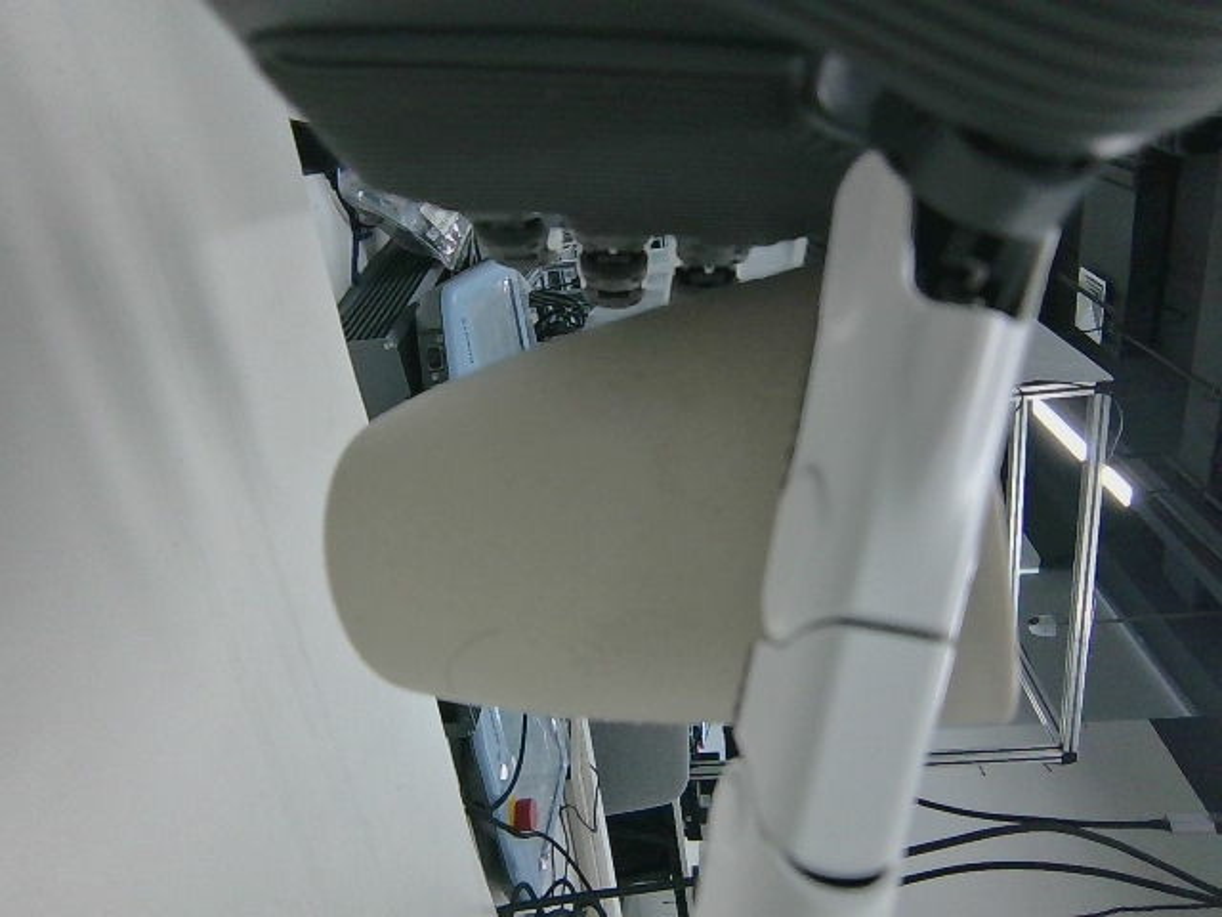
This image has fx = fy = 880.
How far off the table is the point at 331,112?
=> Its height is 15.3 cm.
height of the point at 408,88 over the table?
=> Its height is 16.1 cm.
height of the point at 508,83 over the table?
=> It's 17.0 cm up.
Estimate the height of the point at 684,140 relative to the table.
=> It's 18.4 cm up.
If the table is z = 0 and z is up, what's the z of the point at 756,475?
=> It's 18.8 cm up.
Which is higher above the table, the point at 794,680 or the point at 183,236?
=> It's the point at 794,680.
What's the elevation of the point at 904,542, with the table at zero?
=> Its height is 20.0 cm.
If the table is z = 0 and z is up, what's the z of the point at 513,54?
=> Its height is 17.1 cm.
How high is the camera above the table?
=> It's 18.7 cm up.
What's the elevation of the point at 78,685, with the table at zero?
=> It's 0.0 cm up.
